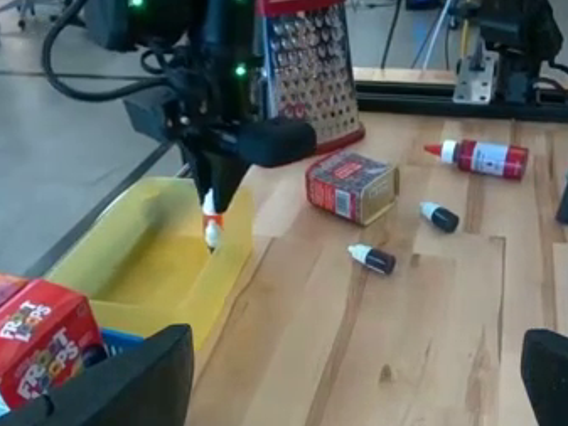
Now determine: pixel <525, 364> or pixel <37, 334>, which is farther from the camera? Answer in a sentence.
I think pixel <37, 334>.

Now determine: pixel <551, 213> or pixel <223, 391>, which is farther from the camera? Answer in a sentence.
I think pixel <551, 213>.

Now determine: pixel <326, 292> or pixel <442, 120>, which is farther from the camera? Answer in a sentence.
I think pixel <442, 120>.

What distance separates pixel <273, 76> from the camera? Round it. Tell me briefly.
0.59 m or so.

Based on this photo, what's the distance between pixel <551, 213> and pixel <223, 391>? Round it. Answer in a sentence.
I'd say 0.32 m.

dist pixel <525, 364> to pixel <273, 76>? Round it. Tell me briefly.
Best guess: 0.52 m.

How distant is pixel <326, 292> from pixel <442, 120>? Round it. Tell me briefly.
About 0.29 m, straight-line.

